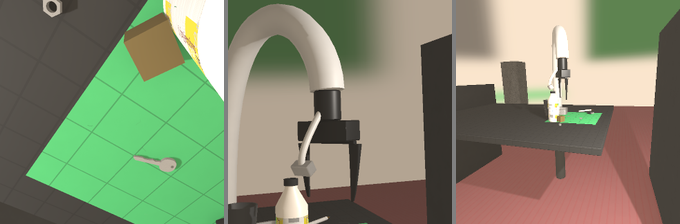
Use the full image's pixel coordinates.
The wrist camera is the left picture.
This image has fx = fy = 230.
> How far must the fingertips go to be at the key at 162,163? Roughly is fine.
about 19 cm
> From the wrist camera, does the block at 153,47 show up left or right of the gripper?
right
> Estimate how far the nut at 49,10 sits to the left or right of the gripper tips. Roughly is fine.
left 6 cm
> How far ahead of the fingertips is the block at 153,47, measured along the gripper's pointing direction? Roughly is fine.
about 11 cm
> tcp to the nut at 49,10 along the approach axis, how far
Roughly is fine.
about 14 cm
